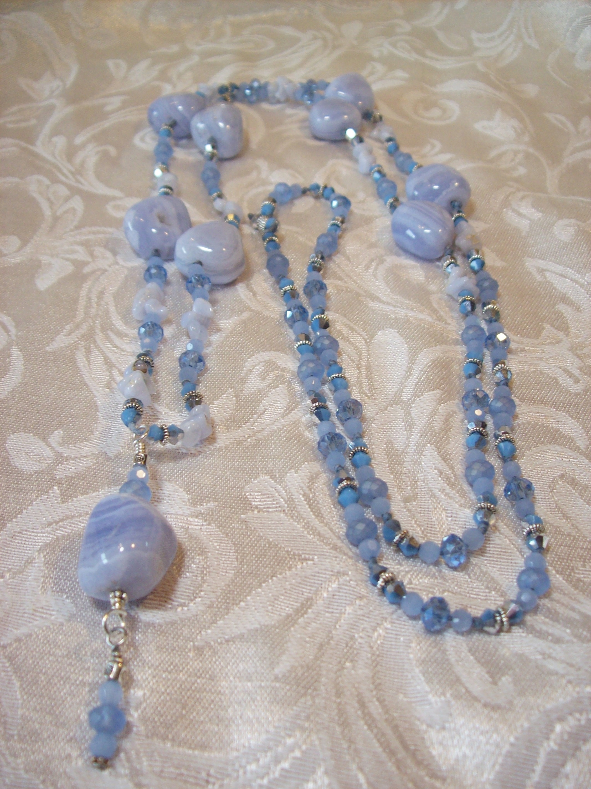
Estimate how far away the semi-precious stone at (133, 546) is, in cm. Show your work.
Edges: (128, 494), (128, 599)
Physical size ≈ 1.9 cm
Apparent size = 599 − 494 = 105 px
Focal length ≈ 820 px
Depth = focal length × physical size ÷ apparent size = 820 × 1.9 ÷ 105 = 14.8 cm
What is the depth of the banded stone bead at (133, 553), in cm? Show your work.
Edges: (128, 494), (129, 599)
Physical size ≈ 1.9 cm
Apparent size = √((129 − 128)² + (599 − 494)²) = 105 px
Depth = focal length × physical size ÷ apparent size = 820 × 1.9 ÷ 105 = 14.8 cm
